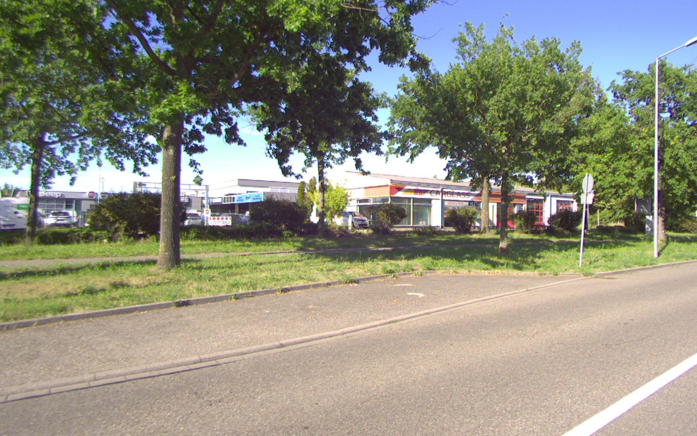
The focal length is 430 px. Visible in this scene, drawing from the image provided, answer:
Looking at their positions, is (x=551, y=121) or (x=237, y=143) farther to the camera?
(x=237, y=143)

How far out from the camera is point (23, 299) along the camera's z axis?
7043 mm

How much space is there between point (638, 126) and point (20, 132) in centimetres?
2590

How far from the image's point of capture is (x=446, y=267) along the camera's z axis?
1248 centimetres

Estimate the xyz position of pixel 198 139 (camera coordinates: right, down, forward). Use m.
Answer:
(-3.63, -1.82, 10.51)

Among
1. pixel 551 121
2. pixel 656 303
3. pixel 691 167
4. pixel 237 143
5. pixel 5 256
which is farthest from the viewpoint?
pixel 691 167

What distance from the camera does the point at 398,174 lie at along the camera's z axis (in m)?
45.5

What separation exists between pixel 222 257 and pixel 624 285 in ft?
35.6

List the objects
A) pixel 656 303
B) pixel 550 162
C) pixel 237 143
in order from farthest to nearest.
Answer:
pixel 550 162
pixel 237 143
pixel 656 303

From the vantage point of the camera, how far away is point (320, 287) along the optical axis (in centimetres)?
941

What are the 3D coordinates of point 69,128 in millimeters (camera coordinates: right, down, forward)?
(-10275, -3142, 16016)

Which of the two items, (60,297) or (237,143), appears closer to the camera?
(60,297)

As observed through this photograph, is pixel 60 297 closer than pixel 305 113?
Yes

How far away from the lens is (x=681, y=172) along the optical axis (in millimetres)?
21163

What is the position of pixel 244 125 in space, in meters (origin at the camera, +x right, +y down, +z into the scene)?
(-5.28, -4.51, 22.05)

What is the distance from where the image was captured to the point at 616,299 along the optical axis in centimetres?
848

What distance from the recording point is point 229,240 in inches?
731

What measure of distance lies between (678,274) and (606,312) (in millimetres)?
7881

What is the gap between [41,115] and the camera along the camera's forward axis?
51.2 ft

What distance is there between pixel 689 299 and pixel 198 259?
11.7 metres

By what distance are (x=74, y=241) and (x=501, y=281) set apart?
50.3 feet

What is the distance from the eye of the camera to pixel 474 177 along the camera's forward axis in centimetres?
3344

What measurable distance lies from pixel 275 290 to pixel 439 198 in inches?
1343
